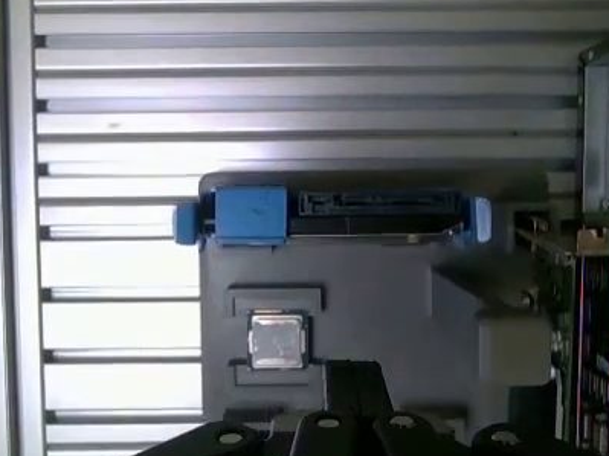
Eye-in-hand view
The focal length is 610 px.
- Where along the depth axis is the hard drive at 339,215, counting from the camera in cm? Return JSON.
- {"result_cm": 22.3}
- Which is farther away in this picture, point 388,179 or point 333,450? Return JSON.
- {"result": "point 388,179"}
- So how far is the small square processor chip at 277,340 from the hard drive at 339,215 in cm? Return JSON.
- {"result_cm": 15.9}
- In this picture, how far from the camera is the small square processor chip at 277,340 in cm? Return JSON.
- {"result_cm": 36.2}
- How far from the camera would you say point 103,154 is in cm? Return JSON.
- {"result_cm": 37.5}
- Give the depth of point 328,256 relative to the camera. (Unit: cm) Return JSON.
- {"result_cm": 36.9}
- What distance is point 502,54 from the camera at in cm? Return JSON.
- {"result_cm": 37.0}
